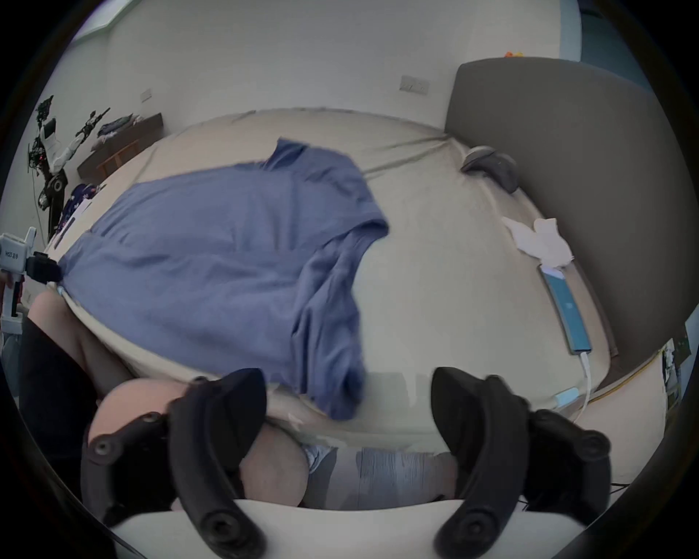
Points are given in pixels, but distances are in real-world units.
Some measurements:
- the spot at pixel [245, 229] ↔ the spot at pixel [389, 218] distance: 19 cm.
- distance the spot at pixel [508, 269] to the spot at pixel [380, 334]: 22 cm.
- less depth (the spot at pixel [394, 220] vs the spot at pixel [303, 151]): The spot at pixel [394, 220].
